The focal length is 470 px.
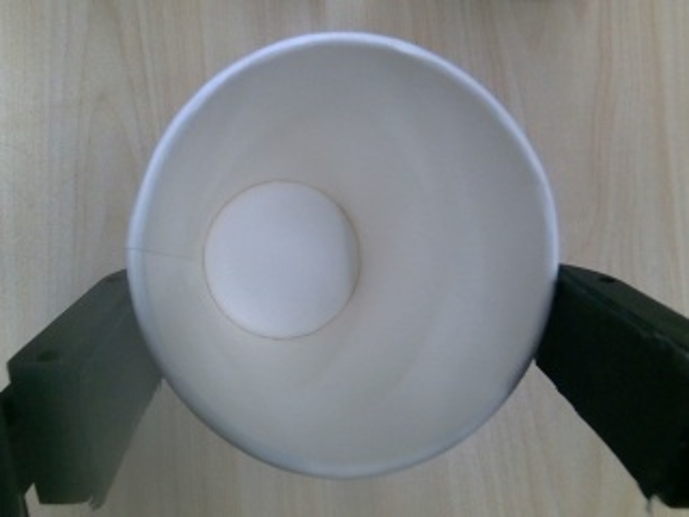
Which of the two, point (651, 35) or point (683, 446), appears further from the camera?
point (651, 35)

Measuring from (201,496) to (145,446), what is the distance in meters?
0.028

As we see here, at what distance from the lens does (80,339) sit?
6.5 centimetres

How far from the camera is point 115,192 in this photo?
165 millimetres

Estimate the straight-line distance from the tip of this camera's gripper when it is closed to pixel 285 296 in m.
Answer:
0.052

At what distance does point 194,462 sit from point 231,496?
1.9 centimetres

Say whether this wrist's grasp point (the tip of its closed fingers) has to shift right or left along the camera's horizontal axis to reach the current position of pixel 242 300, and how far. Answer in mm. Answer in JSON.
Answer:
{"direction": "left", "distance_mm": 35}

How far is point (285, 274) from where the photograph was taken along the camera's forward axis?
16.1cm

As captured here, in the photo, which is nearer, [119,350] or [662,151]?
[119,350]

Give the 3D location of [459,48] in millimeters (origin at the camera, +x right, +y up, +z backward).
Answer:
(45, 83, -187)

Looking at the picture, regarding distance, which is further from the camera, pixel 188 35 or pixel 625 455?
pixel 188 35

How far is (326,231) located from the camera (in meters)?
0.162

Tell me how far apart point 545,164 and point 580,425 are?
0.104 metres

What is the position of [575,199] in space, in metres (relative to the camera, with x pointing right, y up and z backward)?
(0.092, 0.024, -0.193)

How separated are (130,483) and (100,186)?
109 millimetres

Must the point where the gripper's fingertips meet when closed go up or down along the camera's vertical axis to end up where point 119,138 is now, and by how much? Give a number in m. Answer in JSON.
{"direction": "up", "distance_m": 0.050}

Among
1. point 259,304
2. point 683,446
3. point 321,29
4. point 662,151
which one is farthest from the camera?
point 662,151

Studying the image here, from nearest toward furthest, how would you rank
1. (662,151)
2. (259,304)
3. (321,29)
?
(259,304) < (321,29) < (662,151)

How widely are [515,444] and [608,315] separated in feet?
0.423

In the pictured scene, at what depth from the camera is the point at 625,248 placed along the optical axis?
0.196 meters

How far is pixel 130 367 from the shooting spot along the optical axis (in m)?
0.075

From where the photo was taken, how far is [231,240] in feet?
0.520

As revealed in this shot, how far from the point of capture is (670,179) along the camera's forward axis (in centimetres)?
20.0

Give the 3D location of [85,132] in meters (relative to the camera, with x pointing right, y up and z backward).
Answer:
(-0.095, 0.046, -0.164)

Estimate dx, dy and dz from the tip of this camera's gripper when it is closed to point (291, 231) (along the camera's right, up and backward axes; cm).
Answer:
(-1.9, 1.6, -4.8)

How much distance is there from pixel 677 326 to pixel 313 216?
10.9 cm

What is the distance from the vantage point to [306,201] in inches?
6.27
